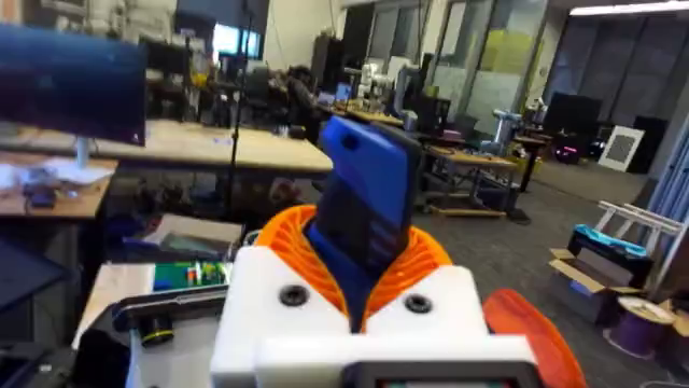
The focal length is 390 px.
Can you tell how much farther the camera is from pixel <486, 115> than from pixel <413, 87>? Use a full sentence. The distance from the camera to pixel <486, 115> exceeds that to pixel <413, 87> by 1.07m.
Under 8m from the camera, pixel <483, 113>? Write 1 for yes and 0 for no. 1
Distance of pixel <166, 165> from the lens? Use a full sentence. The camera sees pixel <166, 165> at a depth of 1.92m.
